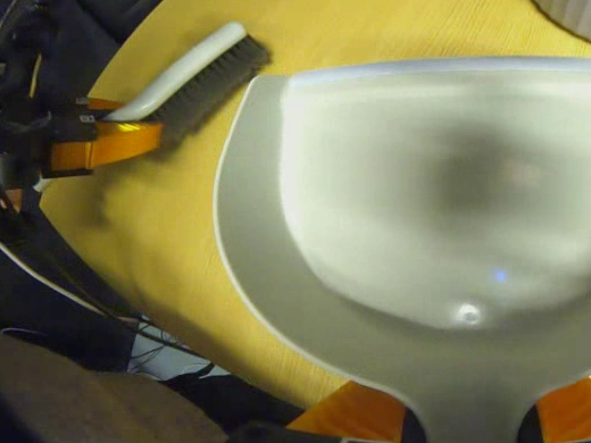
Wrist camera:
Q1. For this image, determine the depth of point [568, 306].
A1. 113 mm

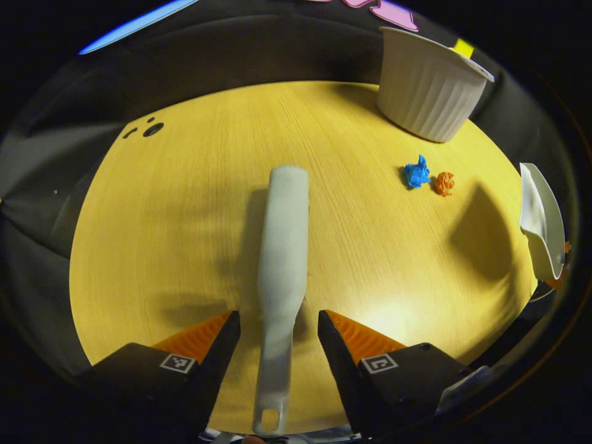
Q2. For this image, determine the depth of point [282, 192].
A2. 146 mm

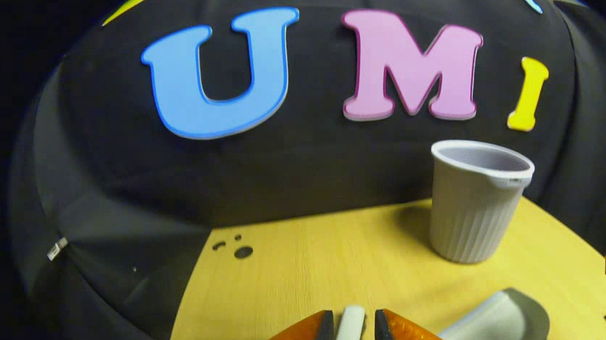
Q3. For this image, determine the depth of point [213, 297].
A3. 400 mm

